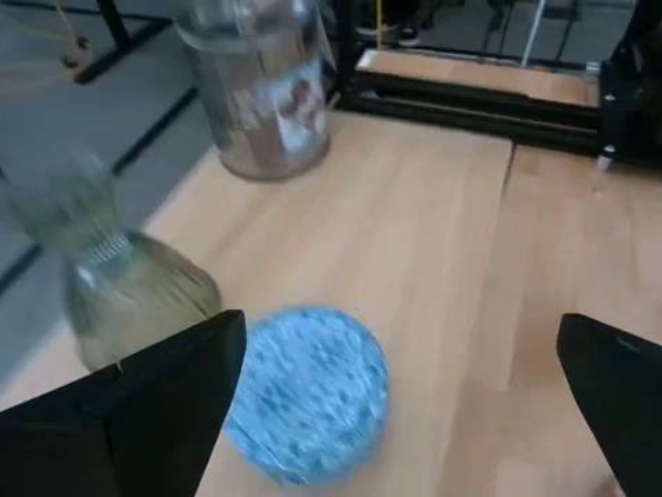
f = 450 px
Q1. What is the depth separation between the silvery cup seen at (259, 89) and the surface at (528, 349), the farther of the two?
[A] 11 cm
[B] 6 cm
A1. [A] 11 cm

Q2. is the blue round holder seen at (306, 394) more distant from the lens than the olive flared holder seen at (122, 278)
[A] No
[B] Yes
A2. [A] No

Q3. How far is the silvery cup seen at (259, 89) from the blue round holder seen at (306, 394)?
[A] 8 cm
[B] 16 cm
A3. [B] 16 cm

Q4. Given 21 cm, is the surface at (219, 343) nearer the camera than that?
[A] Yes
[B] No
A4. [A] Yes

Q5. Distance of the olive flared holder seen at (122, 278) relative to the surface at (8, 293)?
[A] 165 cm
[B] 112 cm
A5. [A] 165 cm

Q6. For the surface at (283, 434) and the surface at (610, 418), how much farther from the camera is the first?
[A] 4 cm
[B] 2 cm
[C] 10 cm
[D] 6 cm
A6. [D] 6 cm

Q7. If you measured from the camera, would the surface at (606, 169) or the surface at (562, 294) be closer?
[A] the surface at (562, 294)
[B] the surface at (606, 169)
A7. [A] the surface at (562, 294)

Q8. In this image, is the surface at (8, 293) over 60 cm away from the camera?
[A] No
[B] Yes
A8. [B] Yes

